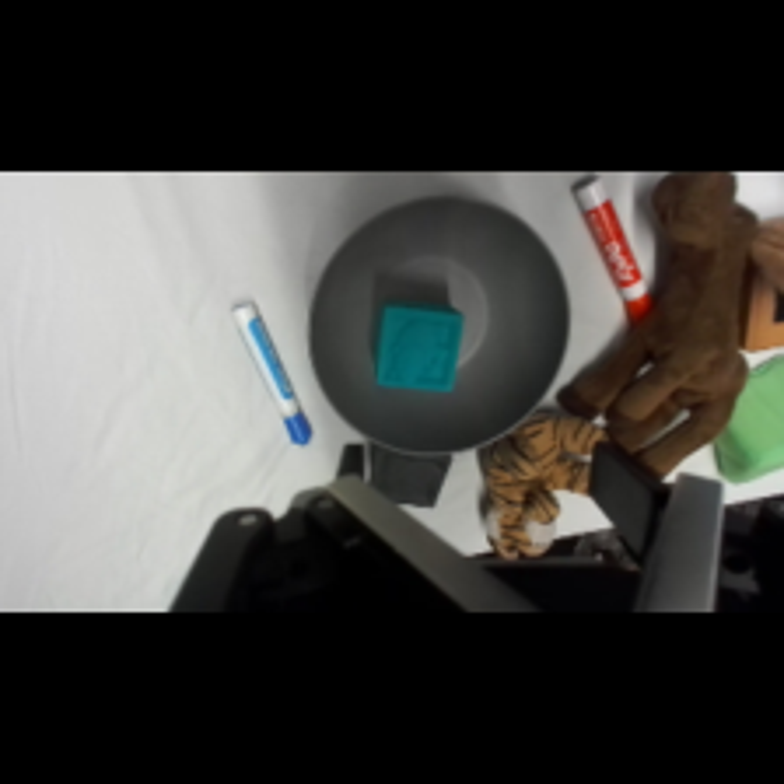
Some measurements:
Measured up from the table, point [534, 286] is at 3.6 centimeters.
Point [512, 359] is 2.3 centimeters above the table.
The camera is 33.6 centimeters above the table.
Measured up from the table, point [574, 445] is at 3.2 centimeters.
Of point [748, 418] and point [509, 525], point [748, 418] is lower.
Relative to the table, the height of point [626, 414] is 3.0 centimeters.
